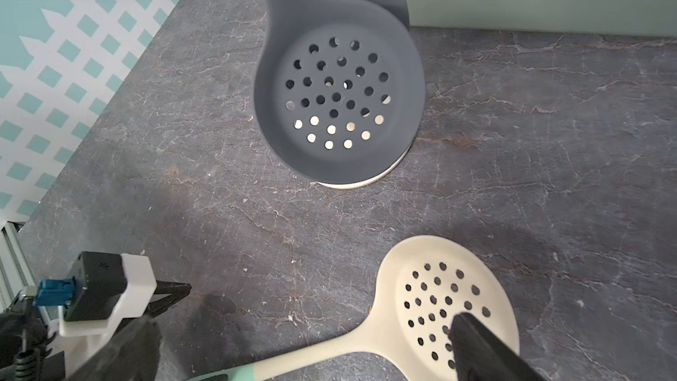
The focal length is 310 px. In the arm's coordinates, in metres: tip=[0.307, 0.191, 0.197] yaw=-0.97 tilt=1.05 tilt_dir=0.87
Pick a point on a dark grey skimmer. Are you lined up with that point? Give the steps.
Dark grey skimmer: pixel (338, 93)
Going straight down, the gripper lands at: (401, 353)
Gap right in the picture ≈ 0.003 m
Gap up in the picture ≈ 0.130 m
Picture right, in the arm's axes = (cos(yaw), sin(yaw)) = (cos(-0.97), sin(-0.97)) = (0.565, -0.825)
Picture up, in the arm's axes = (-sin(yaw), cos(yaw)) = (0.825, 0.565)
Move = gap right × picture right + gap up × picture up = 0.003 × (0.565, -0.825) + 0.130 × (0.825, 0.565) = (0.109, 0.071) m
Target = tip + move = (0.307, 0.191) + (0.109, 0.071) = (0.416, 0.262) m
Length of the move = √(0.109² + 0.071²) = 0.130 m
Lined up (within 0.02 m)? 0.130 ≥ 0.02, so no
